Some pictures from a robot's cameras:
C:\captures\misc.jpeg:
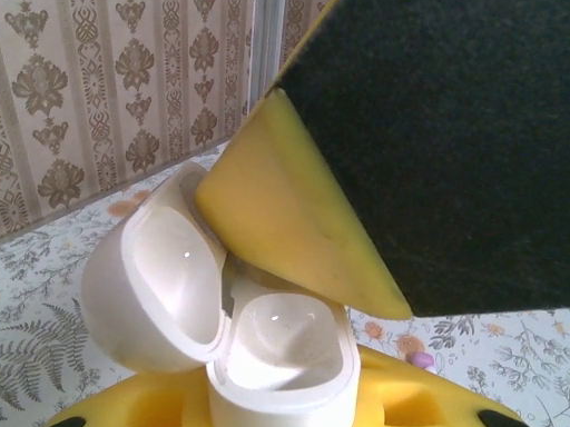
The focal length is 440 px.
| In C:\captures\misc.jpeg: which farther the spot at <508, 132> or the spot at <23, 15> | the spot at <23, 15> |
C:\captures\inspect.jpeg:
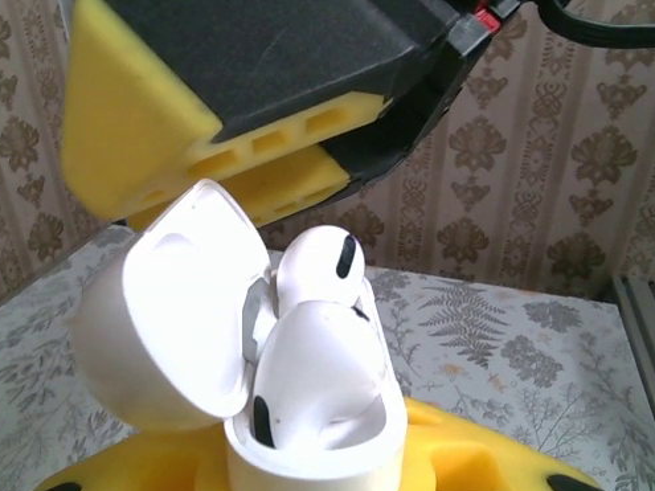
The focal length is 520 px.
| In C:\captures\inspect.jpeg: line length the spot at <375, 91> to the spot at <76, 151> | 2 in |
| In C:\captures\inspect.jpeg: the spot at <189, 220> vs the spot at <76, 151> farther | the spot at <76, 151> |
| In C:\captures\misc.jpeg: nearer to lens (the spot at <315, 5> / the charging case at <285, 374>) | the charging case at <285, 374> |
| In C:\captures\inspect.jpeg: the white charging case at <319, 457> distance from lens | 2 in |
